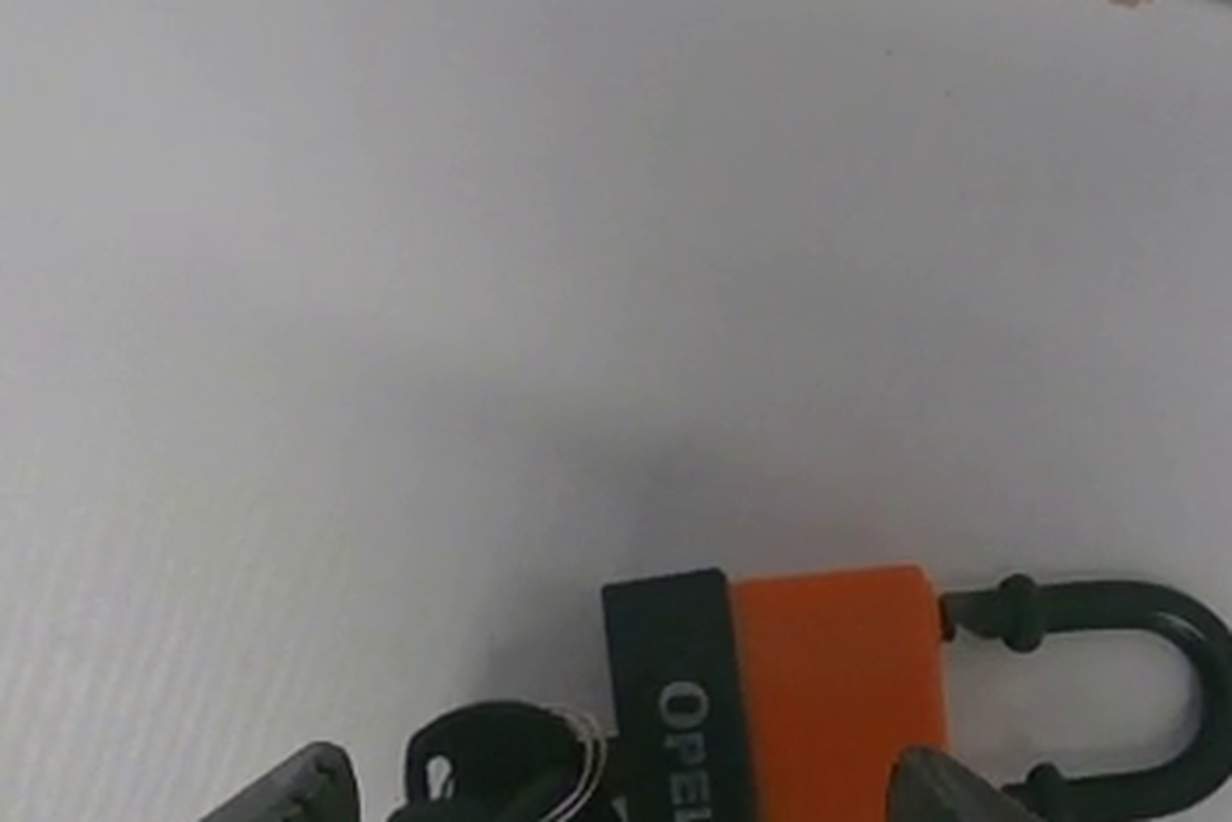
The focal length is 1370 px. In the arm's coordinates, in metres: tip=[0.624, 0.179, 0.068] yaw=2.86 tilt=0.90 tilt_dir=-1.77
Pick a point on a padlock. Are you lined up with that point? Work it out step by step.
Padlock: pixel (768, 697)
Spot straight below the gripper: (643, 756)
Offset right in the picture ≈ 0.015 m
Offset up in the picture ≈ 0.008 m
Picture right, in the arm's axes = (cos(yaw), sin(yaw)) = (cos(2.86), sin(2.86)) = (-0.961, 0.278)
Picture up, in the arm's axes = (-sin(yaw), cos(yaw)) = (-0.278, -0.961)
Move = offset right × picture right + offset up × picture up = 0.015 × (-0.961, 0.278) + 0.008 × (-0.278, -0.961) = (-0.017, -0.004) m
Target = tip + move = (0.624, 0.179) + (-0.017, -0.004) = (0.607, 0.175) m
Length of the move = √((-0.017)² + (-0.004)²) = 0.017 m
Lined up (within 0.02 m)? 0.017 < 0.02, so yes
